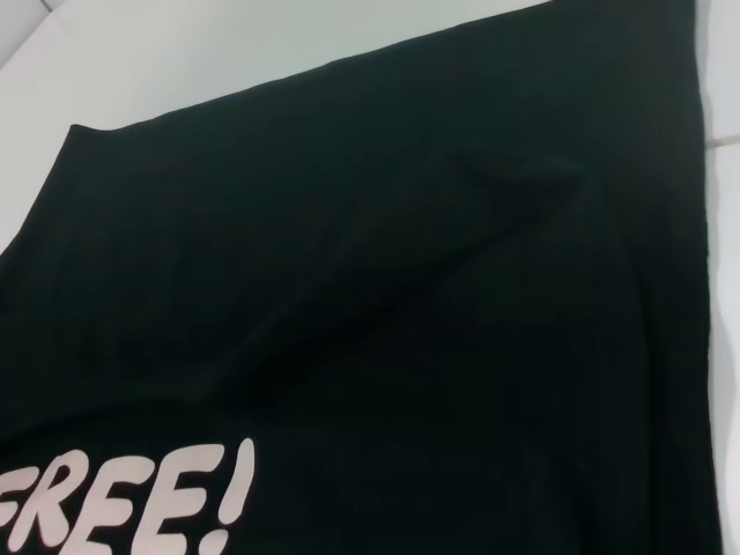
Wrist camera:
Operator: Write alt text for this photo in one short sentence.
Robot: A dark, wrinkled piece of fabric with pale printed lettering lies on a white tiled surface.
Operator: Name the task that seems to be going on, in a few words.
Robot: Folding or flattening a garment
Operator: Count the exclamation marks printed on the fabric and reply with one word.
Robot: One
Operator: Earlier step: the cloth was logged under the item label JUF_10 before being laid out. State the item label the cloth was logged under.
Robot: JUF_10
Operator: What's the length of the vector from the raised wrinkle at [520, 190] to the spot at [152, 439]? Round it. Spell it out.
Robot: Twenty-one centimetres
